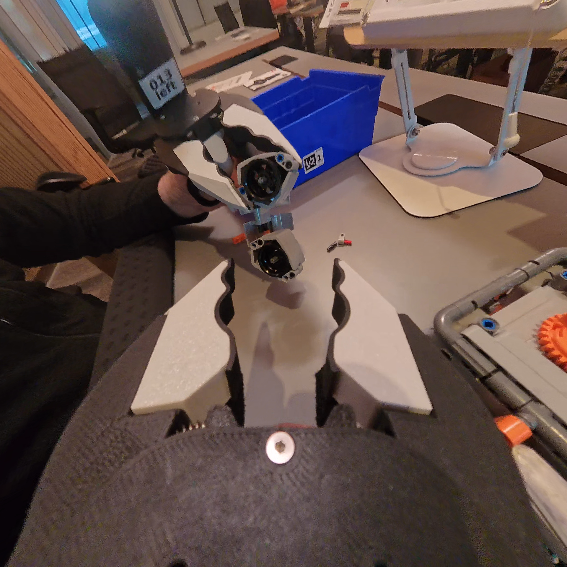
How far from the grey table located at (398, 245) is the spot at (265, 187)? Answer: approx 7.6 in
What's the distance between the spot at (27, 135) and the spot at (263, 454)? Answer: 30.1 in or so.
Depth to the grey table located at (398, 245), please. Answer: Roughly 11.6 in.
